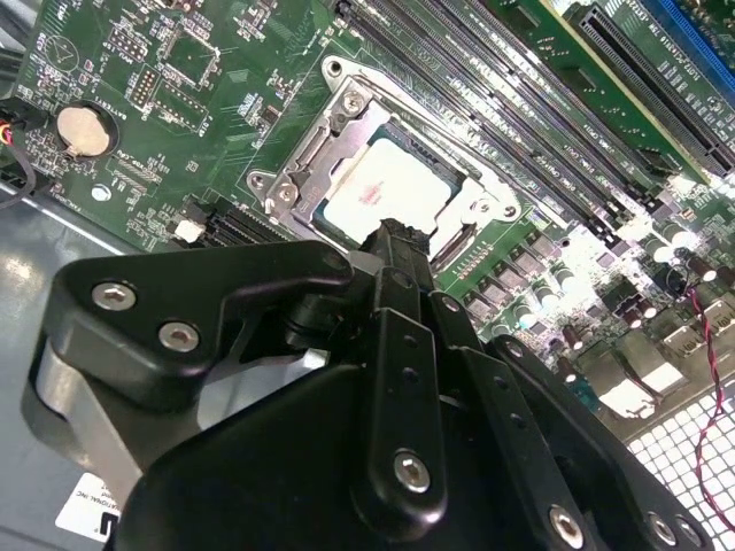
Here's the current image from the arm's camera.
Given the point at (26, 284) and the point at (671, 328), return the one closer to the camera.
The point at (26, 284)
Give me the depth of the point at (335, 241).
0.202m
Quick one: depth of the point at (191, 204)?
0.182m
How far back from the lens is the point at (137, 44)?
0.168m
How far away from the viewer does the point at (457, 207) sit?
0.192m
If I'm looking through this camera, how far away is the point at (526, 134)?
0.180m
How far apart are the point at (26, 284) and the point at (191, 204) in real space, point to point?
0.065m
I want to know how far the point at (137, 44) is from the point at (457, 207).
0.138m
